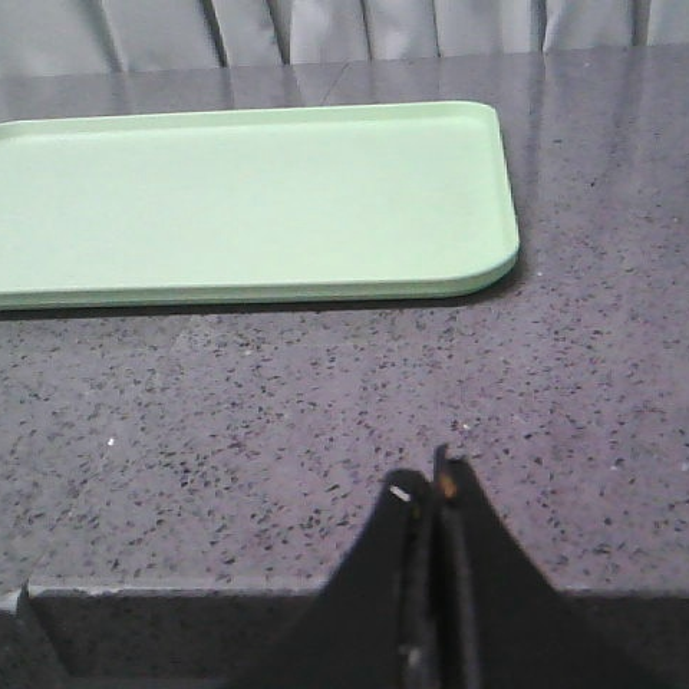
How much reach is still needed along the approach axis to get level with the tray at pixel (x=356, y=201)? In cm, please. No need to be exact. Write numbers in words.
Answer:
Twenty-nine centimetres
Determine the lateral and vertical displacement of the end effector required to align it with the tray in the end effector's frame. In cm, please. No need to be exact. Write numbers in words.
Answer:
Left: four centimetres / up: zero centimetres
